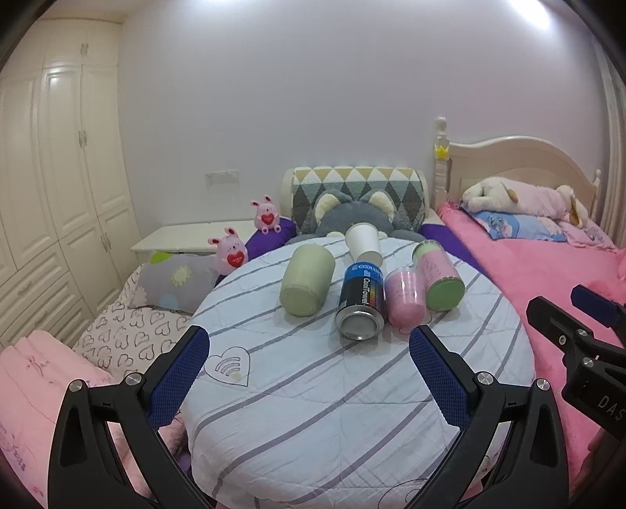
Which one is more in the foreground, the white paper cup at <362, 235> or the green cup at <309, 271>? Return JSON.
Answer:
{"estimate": "green cup"}
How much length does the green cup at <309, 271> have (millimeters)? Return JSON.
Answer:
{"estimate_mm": 121}
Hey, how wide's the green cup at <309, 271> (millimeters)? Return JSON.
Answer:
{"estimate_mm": 70}
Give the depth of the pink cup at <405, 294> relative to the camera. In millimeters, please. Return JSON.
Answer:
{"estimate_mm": 302}
